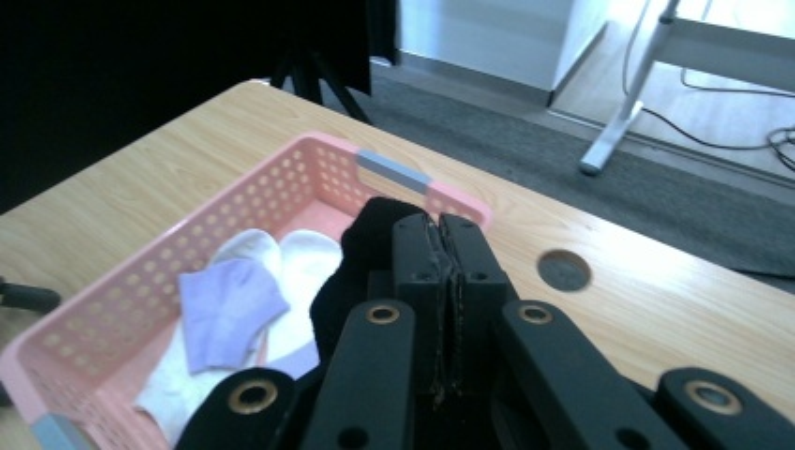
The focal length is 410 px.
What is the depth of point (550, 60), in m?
1.544
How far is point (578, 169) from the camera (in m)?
1.420
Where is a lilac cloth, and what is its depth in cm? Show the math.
Position in the image: (233, 300)
Edge pixels: (182, 319), (287, 309)
Size in pixels = sqrt((287 - 182)^2 + (319 - 309)^2) = 105 px
Actual size ≈ 8.3 cm
Distance = focal length * actual size / size in pixels = 410 * 8.3 / 105 = 32.4 cm
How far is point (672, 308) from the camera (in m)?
0.352
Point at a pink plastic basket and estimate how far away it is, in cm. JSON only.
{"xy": [77, 362], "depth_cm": 29.7}
